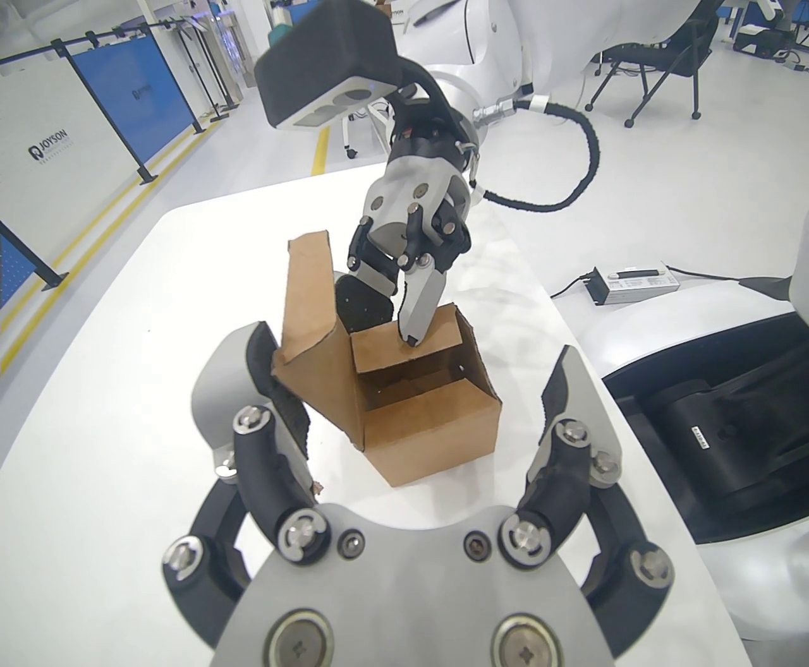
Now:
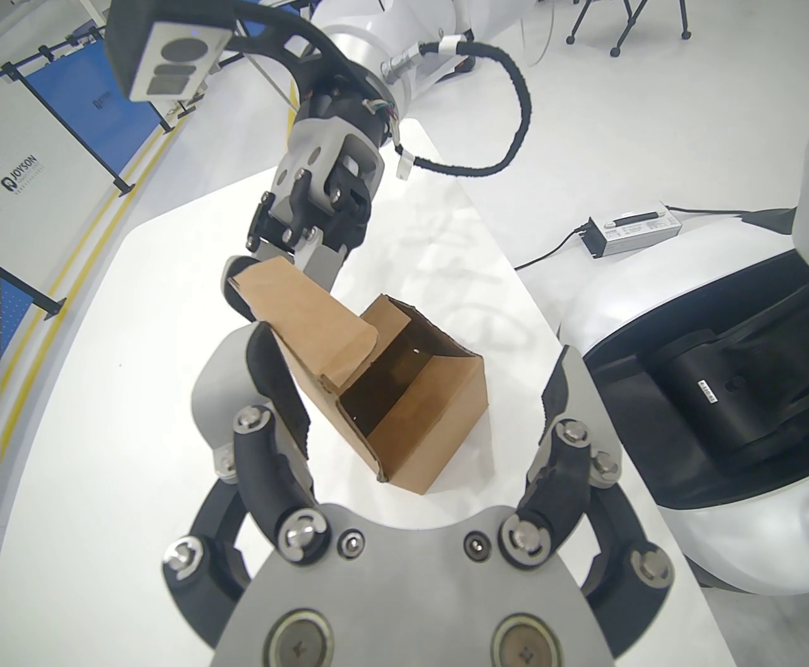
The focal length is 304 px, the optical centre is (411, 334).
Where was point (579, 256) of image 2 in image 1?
[582, 301]
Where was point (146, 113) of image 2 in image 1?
[181, 111]
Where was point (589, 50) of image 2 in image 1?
[606, 119]
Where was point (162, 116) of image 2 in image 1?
[196, 117]
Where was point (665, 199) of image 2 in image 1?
[665, 259]
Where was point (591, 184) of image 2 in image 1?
[598, 238]
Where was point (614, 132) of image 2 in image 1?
[622, 194]
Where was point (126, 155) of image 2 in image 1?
[154, 147]
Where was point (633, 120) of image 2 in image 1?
[641, 185]
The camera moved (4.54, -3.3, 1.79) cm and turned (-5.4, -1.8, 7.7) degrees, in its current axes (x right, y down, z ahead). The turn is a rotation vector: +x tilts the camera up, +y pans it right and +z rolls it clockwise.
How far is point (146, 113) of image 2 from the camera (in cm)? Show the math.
In image 1: (181, 111)
Lens distortion: too large to triangulate
Depth ≈ 303.5 cm
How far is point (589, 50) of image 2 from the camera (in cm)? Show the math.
In image 1: (606, 119)
Lens distortion: too large to triangulate
Depth ≈ 197.9 cm
